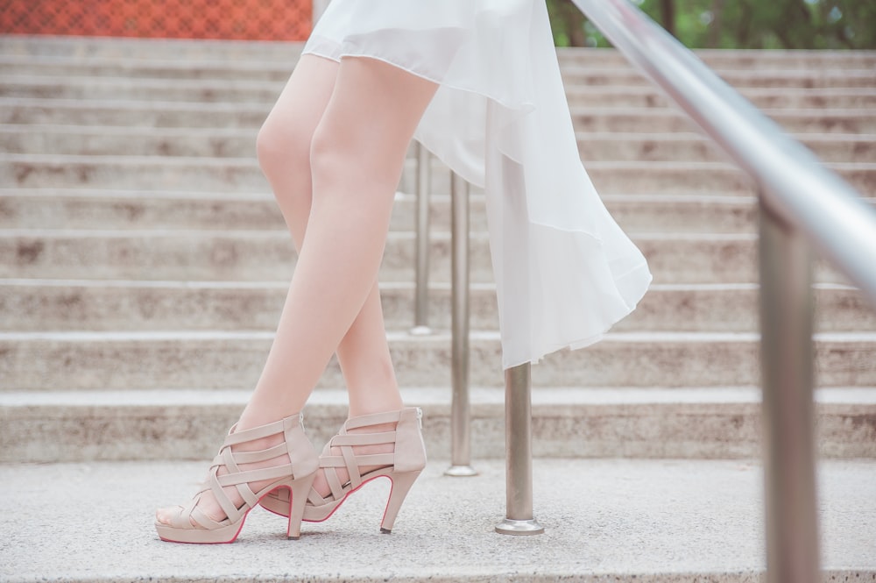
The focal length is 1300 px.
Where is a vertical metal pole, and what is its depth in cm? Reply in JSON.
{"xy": [460, 330], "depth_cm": 199.5}
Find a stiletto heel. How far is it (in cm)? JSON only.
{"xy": [353, 462], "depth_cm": 162.1}
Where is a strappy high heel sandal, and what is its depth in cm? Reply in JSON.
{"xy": [241, 480], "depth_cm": 156.7}
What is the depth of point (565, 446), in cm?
216.8
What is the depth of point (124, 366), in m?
2.305
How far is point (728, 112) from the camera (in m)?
1.143
